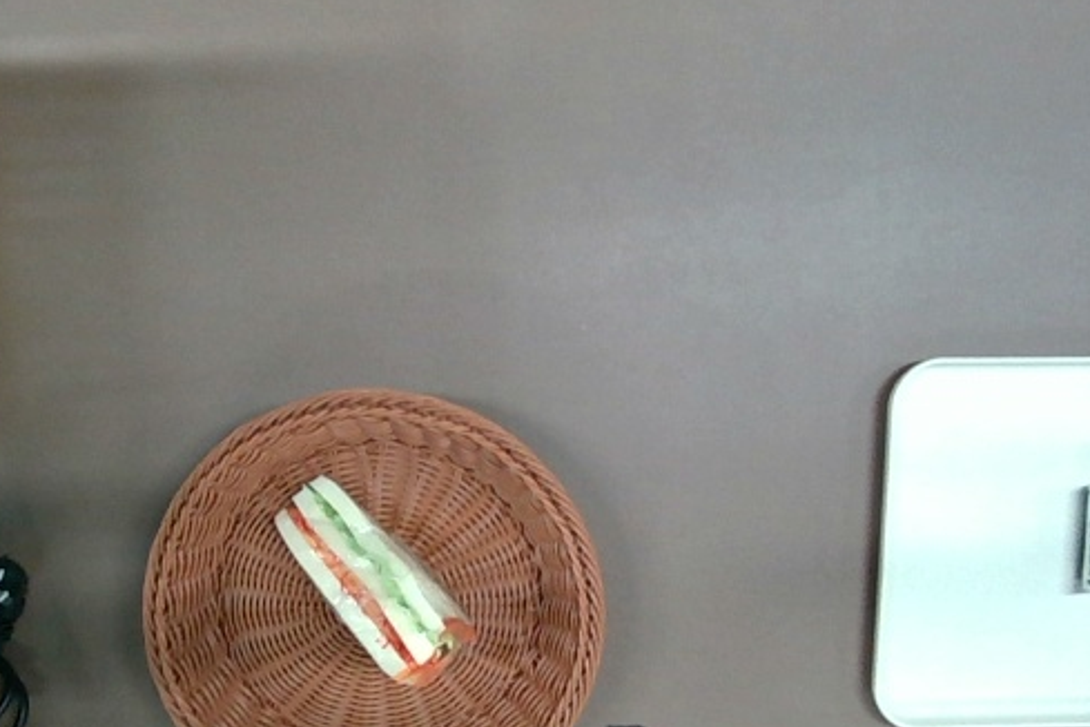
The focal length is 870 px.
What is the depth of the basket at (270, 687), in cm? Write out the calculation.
Actual size: about 29.1 cm
Edges: (146, 612), (602, 612)
Apparent size = 602 - 146 = 456 px
Distance = focal length * actual size / apparent size = 870 * 29.1 / 456 = 55.5 cm
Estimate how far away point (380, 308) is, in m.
0.585
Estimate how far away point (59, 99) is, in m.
0.566
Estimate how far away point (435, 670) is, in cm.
49.1
